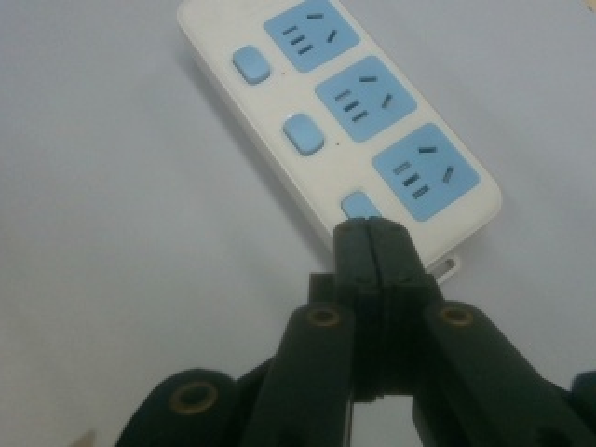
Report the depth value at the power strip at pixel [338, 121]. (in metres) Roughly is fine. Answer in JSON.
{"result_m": 0.17}

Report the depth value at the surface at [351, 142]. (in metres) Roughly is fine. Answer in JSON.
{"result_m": 0.17}

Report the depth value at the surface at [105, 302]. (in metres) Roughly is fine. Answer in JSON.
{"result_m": 0.19}

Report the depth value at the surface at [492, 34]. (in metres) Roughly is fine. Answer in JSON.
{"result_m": 0.22}

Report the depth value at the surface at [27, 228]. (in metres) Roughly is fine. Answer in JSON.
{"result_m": 0.20}

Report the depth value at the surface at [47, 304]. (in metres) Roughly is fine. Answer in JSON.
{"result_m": 0.19}

